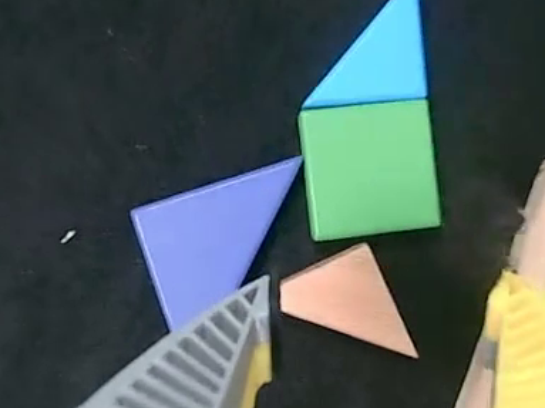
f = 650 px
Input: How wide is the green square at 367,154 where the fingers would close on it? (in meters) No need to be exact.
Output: About 0.03 meters, judging by the image.
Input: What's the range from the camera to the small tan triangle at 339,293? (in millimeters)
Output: Around 165 millimeters.
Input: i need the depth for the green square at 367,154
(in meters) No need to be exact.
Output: 0.17 meters, roughly.
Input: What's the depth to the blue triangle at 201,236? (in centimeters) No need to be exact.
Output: About 16 centimeters.
